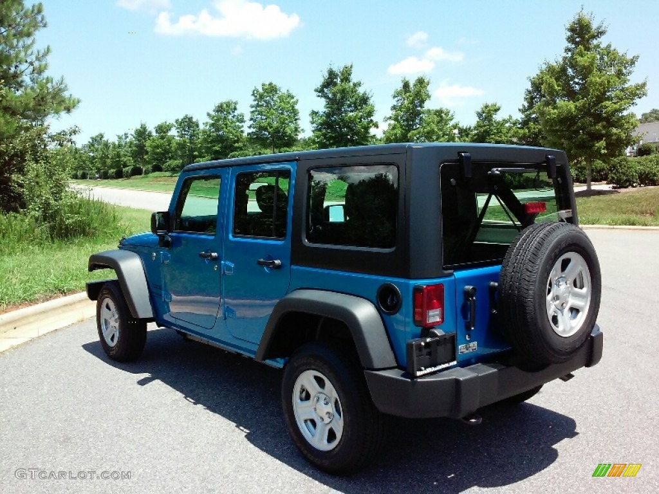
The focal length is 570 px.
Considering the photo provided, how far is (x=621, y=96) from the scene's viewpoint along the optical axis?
2848 centimetres

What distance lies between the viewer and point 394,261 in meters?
3.07

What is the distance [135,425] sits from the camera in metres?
4.16

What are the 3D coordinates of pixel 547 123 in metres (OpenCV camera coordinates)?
(11.24, -6.36, 29.62)

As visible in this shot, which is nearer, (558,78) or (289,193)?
(289,193)

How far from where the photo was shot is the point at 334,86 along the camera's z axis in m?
40.6

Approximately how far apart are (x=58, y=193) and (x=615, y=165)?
102ft

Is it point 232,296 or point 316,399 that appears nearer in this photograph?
point 316,399

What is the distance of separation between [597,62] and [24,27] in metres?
26.3

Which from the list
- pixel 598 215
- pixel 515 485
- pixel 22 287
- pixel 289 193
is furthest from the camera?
pixel 598 215

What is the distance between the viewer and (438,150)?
3.12 metres

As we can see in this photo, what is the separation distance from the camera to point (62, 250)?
38.8 feet

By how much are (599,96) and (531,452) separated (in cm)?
2848

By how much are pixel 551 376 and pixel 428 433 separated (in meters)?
0.96

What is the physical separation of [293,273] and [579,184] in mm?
37916

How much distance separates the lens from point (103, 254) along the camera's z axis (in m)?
5.67

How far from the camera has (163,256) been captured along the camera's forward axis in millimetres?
5102

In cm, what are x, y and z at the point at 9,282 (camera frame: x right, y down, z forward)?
(-458, 50, 822)

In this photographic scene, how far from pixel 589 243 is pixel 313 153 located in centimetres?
176

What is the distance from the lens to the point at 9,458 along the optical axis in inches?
146

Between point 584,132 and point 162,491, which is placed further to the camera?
point 584,132

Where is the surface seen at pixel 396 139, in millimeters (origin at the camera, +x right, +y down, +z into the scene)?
(4211, -6709, 35938)

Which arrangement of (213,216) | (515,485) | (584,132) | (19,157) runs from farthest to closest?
(584,132) → (19,157) → (213,216) → (515,485)
